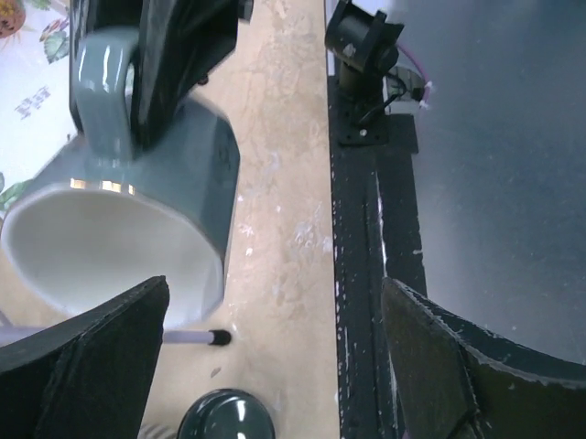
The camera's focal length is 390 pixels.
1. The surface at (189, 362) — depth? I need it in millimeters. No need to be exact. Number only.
455
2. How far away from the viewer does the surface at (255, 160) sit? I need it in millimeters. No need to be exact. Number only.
557
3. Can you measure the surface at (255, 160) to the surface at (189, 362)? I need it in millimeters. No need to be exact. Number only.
278
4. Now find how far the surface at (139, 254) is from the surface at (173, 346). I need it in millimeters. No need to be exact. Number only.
346
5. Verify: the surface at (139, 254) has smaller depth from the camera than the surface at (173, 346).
Yes.
